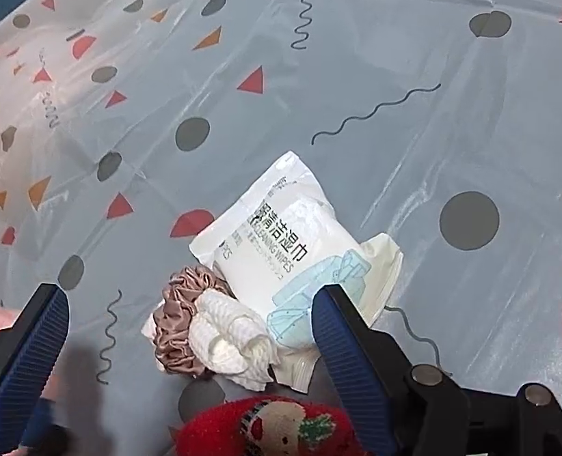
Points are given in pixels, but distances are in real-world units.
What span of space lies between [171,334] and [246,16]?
0.290 m

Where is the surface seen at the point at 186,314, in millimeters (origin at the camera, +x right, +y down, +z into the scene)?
(-45, 43, 202)

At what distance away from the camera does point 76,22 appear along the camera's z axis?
553 mm

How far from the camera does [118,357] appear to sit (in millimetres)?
257

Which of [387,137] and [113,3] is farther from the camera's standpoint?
[113,3]

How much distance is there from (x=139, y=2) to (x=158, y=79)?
7.53 inches

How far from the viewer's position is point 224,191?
278 mm

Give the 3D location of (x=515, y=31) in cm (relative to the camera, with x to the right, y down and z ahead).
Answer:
(15.8, -11.5, 21.7)

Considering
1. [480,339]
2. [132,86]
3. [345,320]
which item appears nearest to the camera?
[345,320]

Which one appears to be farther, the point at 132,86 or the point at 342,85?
the point at 132,86

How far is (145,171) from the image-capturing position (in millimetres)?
324

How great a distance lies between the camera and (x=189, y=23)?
1.301 feet

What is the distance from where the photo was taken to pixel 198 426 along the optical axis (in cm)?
18.3

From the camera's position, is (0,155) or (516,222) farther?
(0,155)

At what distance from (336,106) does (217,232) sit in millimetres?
111

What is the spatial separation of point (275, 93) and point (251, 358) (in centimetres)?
19.6

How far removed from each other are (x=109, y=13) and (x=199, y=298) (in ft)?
1.532

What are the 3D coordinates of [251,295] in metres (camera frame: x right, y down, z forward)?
(-0.014, 0.033, 0.202)

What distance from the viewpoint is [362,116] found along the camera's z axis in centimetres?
25.0

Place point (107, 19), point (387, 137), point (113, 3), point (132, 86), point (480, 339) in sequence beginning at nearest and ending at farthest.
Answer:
point (480, 339)
point (387, 137)
point (132, 86)
point (107, 19)
point (113, 3)

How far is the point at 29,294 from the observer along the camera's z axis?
1.063 feet

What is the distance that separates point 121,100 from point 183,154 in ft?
0.435

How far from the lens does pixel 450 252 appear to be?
19.4 centimetres
